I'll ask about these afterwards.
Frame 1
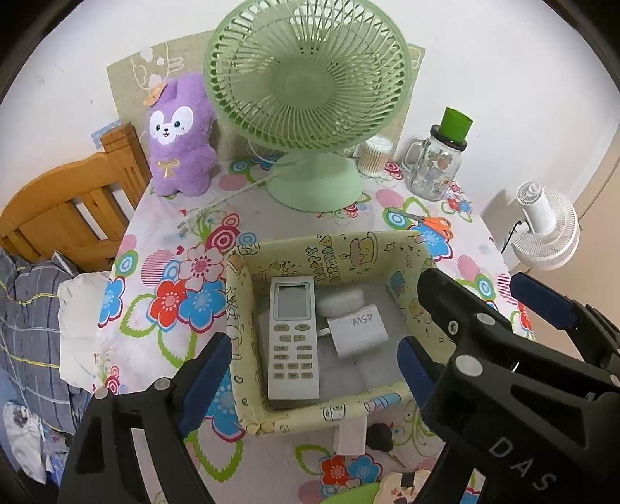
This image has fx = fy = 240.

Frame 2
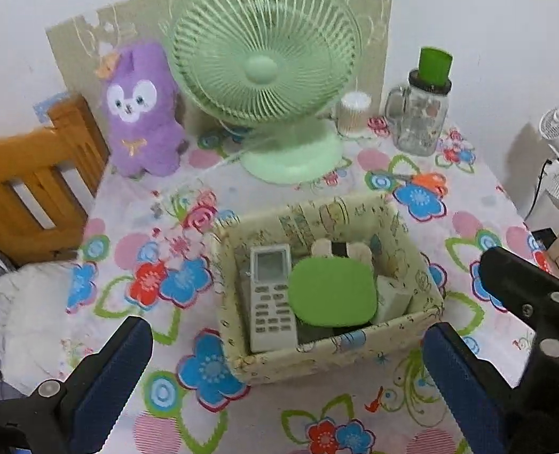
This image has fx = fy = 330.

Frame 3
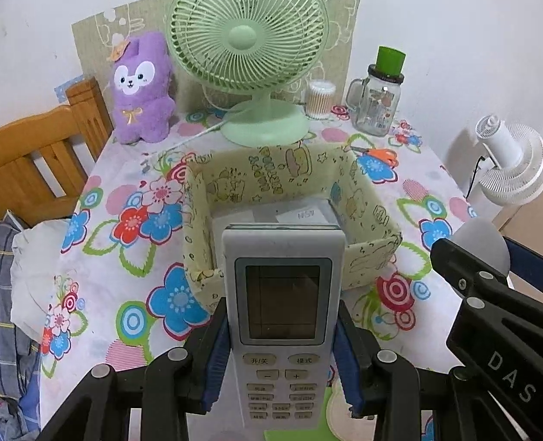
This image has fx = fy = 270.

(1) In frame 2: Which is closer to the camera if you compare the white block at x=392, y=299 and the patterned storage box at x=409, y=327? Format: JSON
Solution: {"estimate": "patterned storage box"}
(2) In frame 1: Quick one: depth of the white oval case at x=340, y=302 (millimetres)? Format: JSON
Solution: {"estimate_mm": 244}
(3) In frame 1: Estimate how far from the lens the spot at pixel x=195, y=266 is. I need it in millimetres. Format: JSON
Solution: {"estimate_mm": 303}
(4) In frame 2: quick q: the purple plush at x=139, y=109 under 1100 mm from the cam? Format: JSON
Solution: {"estimate": true}
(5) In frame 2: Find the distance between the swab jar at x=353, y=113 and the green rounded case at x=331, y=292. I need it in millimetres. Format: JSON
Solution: {"estimate_mm": 341}
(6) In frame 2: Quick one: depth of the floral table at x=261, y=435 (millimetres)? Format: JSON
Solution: {"estimate_mm": 286}
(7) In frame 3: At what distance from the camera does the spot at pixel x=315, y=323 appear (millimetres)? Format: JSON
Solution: {"estimate_mm": 96}
